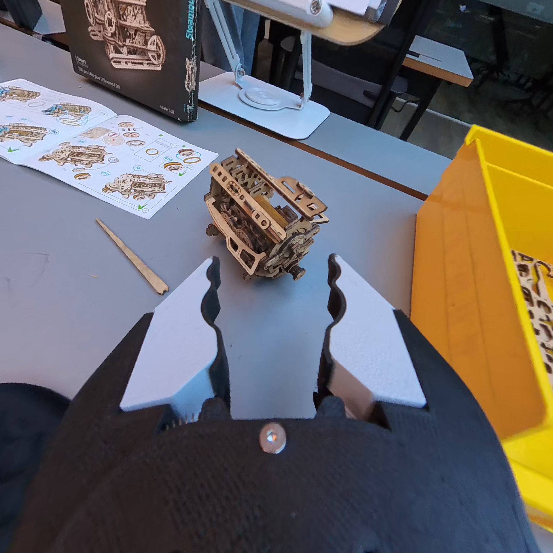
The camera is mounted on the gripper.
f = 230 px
I'm trying to tell which is farther from the camera, the spot at pixel <465, 327> or the spot at pixel <546, 60>.
=> The spot at pixel <546, 60>
From where this photo was taken, how far away is the tilted wooden model at pixel <263, 218> (m)? Round it.
=> 0.15 m
How far from the camera would you say the spot at pixel <355, 94> is (m)? Round it.
=> 1.09 m
Guess how far the spot at pixel <54, 205> is from the lens. In m, please. Round it.
=> 0.22 m
So how far is the tilted wooden model at pixel <263, 218> from the spot at pixel <465, 327> (m)? Round it.
=> 0.14 m
how far is it the spot at pixel <355, 94> to the spot at pixel <45, 72>
In m, please. Round it.
=> 1.17 m
As seen in the photo, which lies farther from the camera: the spot at pixel <504, 16> or the spot at pixel <209, 70>?
=> The spot at pixel <504, 16>
From the camera, how far is the spot at pixel <45, 72> (m)? Round it.
=> 0.35 m
